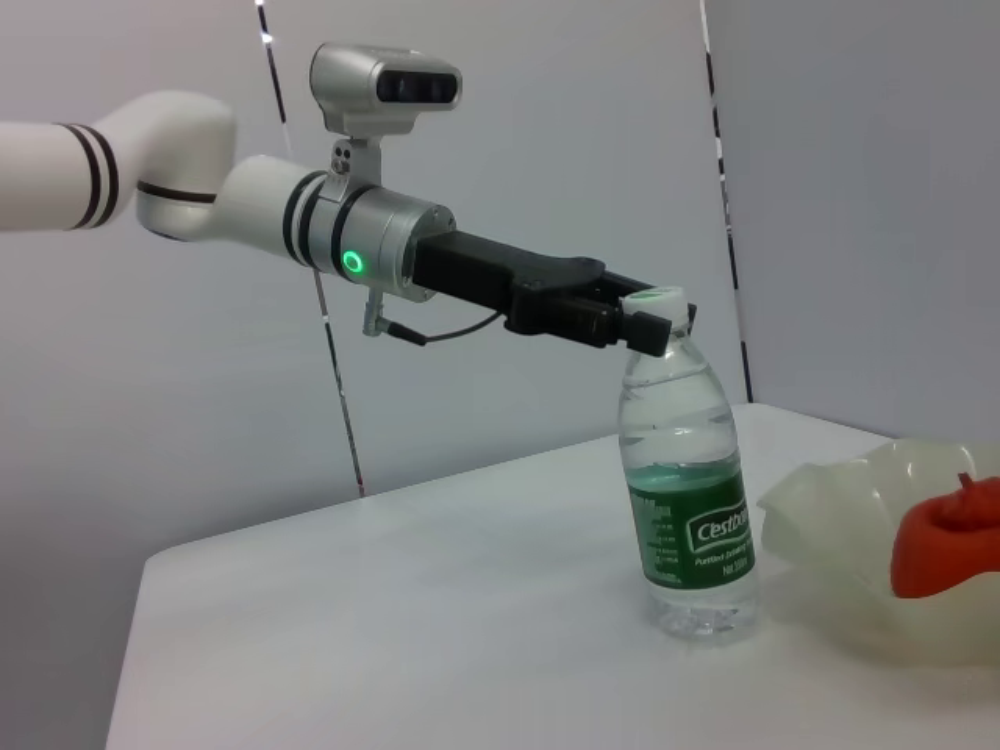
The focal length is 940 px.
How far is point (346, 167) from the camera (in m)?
0.535
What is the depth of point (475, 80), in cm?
88.9
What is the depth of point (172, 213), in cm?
55.6
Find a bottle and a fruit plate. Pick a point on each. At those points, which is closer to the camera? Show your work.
Bottle: at (675, 414), depth ≈ 48.7 cm
Fruit plate: at (832, 516), depth ≈ 55.5 cm
Compare the depths: 48.7 < 55.5
Closer: bottle
